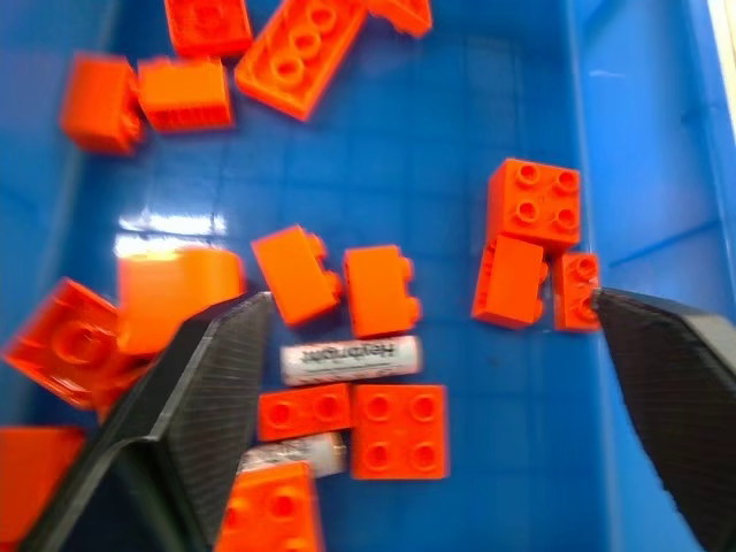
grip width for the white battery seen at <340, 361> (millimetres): 12
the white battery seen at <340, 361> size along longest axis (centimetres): 4.6
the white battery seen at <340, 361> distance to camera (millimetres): 146
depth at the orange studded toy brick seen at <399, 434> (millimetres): 143
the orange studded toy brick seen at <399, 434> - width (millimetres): 30
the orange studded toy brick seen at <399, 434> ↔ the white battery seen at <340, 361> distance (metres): 0.029
